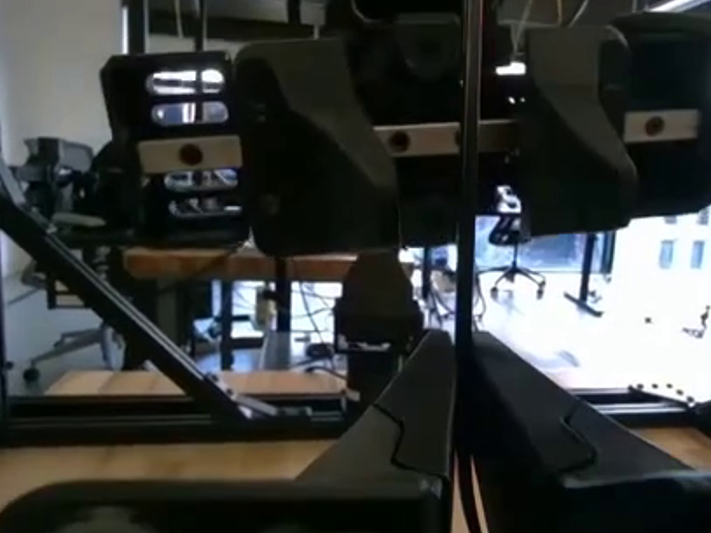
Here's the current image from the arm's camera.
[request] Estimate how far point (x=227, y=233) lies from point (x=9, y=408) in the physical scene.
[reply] 20.6in.
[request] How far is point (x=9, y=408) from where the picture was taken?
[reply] 23.1in.
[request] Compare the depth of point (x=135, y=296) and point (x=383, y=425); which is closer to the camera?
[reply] Point (x=383, y=425).
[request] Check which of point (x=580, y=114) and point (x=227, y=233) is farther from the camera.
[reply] Point (x=227, y=233).
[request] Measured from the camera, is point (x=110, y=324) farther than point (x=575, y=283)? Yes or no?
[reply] No.
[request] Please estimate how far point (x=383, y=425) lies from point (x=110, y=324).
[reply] 20.7in.
